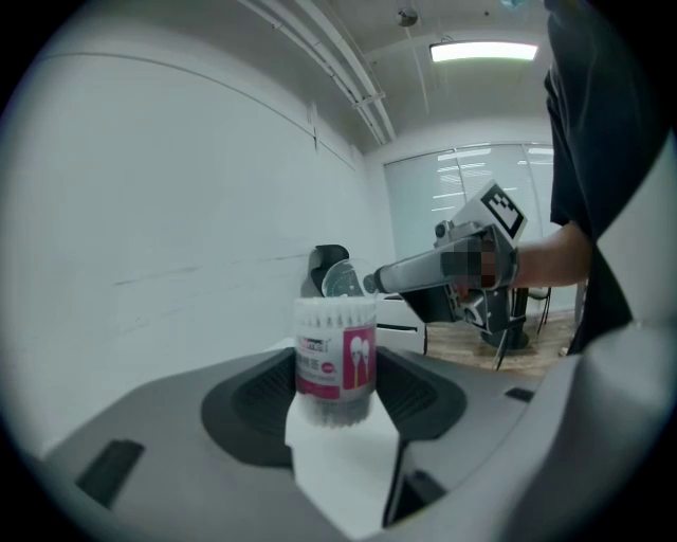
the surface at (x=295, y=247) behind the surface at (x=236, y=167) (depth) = 34 centimetres.
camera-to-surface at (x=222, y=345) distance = 55 centimetres.
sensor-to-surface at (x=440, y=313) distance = 18 centimetres.
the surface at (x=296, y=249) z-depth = 98 centimetres.
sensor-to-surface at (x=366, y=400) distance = 8 centimetres.
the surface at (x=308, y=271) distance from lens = 106 centimetres.
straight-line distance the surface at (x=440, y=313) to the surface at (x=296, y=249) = 91 centimetres.
